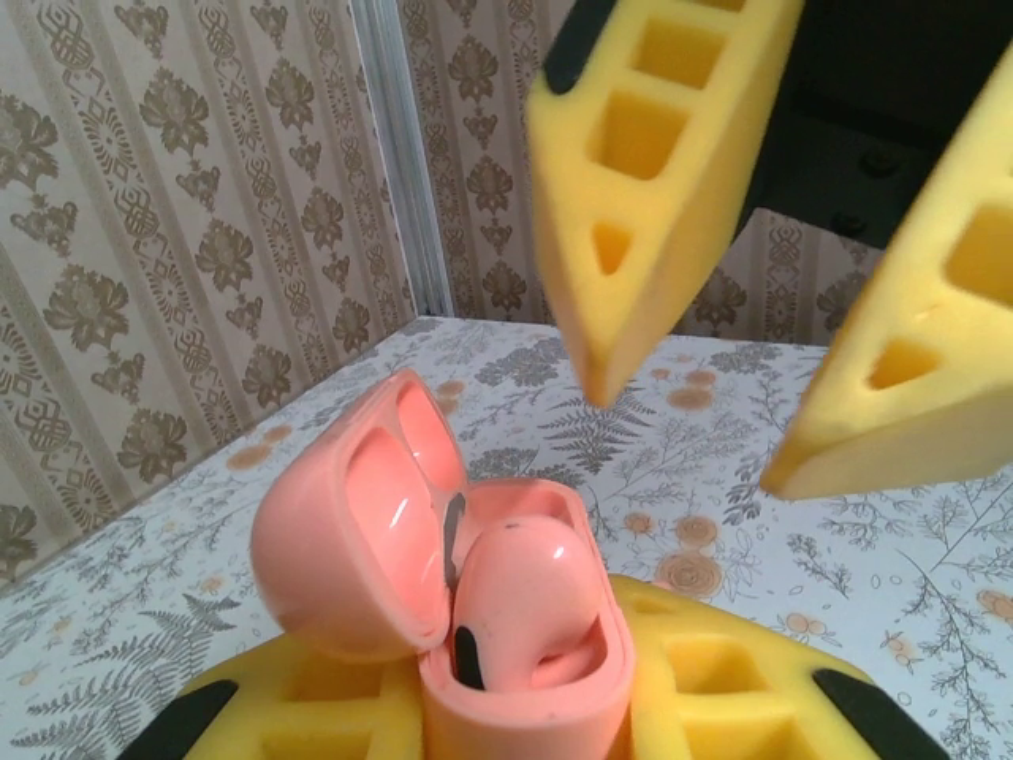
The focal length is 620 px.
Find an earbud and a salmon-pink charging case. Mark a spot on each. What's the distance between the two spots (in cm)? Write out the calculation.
Earbud: pixel (529, 589), depth ≈ 5.9 cm
Salmon-pink charging case: pixel (353, 526), depth ≈ 5.1 cm
Difference in the image plane ≈ 1.7 cm
Depth difference = 5.9 - 5.1 = 0.8 cm
Distance = √(difference in the image plane² + depth difference²) = √(1.7² + 0.8²) = 1.9 cm
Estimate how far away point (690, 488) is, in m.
0.45
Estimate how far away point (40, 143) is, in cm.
47.1
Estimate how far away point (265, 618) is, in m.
0.39
